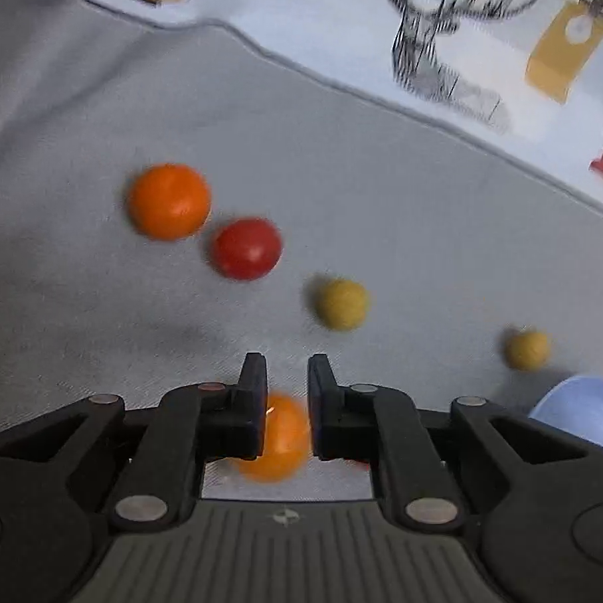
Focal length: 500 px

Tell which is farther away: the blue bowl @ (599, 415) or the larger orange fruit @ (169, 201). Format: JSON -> {"answer": "blue bowl"}
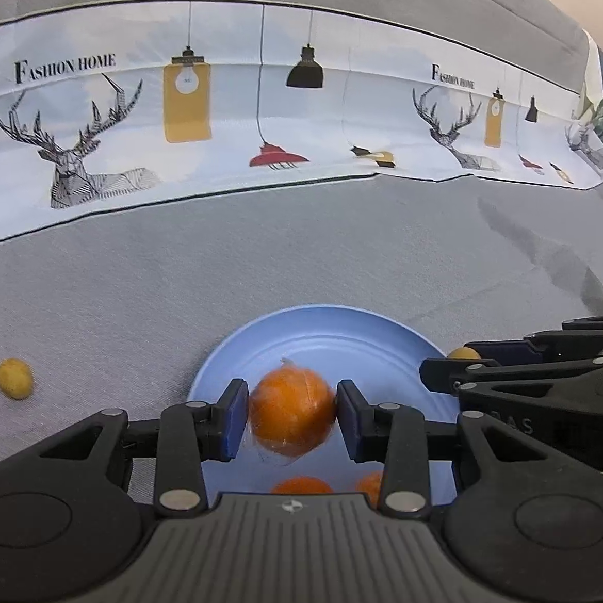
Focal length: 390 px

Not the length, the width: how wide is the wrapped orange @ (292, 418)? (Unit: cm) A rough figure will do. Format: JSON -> {"answer_cm": 3}
